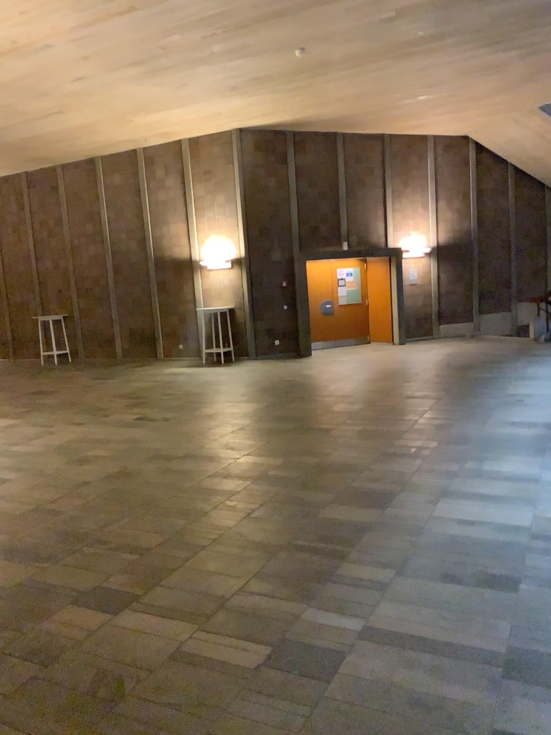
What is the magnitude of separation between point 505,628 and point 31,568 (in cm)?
255

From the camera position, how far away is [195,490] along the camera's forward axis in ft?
15.4

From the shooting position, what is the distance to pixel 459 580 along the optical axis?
10.0 feet

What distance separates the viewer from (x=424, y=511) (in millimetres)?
3977

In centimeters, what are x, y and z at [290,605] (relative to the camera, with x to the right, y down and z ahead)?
(8, 119, 293)

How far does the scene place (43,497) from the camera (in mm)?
4777

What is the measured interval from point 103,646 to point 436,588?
1.59m

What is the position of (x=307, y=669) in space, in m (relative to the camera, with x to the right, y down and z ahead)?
(0.13, 1.24, 2.44)

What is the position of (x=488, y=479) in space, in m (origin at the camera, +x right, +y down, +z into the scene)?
(1.57, 0.88, 4.48)

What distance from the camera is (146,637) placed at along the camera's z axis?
274 cm

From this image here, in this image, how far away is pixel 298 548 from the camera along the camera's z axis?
11.7ft

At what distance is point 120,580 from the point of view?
10.8 feet

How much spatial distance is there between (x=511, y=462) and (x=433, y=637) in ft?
8.41

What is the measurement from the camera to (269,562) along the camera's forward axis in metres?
3.40

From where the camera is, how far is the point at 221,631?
2.75 metres
